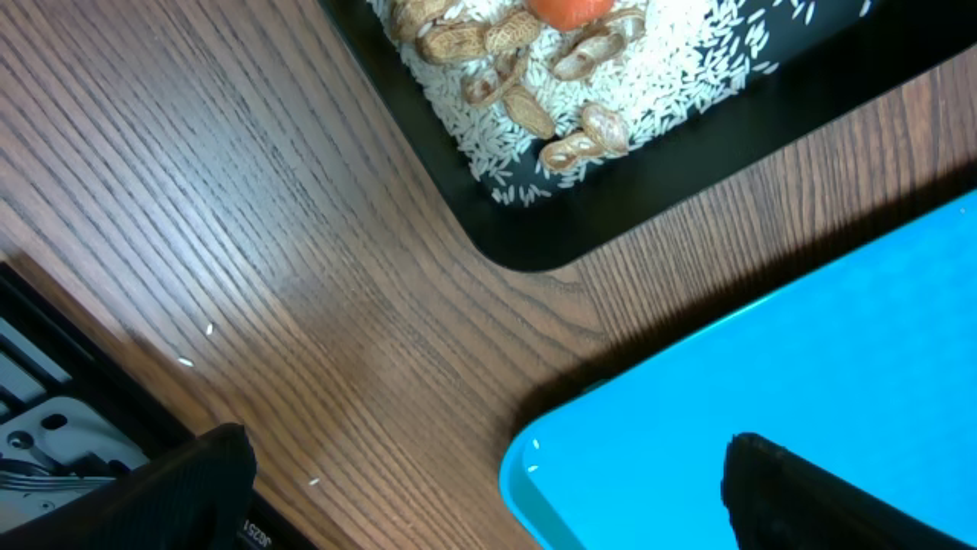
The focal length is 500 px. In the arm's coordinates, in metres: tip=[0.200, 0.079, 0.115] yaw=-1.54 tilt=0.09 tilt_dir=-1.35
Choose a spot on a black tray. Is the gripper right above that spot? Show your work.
Black tray: at (846, 63)
Going straight down, the gripper lands at: (463, 232)
Error right in the picture: about 0.133 m
Error up in the picture: about 0.066 m
Picture right, in the arm's axes = (cos(yaw), sin(yaw)) = (cos(-1.54), sin(-1.54)) = (0.031, -1.000)
Picture up, in the arm's axes = (-sin(yaw), cos(yaw)) = (1.000, 0.031)
Move = error right * picture right + error up * picture up = 0.133 * (0.031, -1.000) + 0.066 * (1.000, 0.031) = (0.070, -0.131) m
Target = tip + move = (0.200, 0.079) + (0.070, -0.131) = (0.270, -0.052) m
Length of the move = sqrt(0.070^2 + (-0.131)^2) = 0.149 m
Lined up (within 0.02 m)? 0.149 >= 0.02, so no
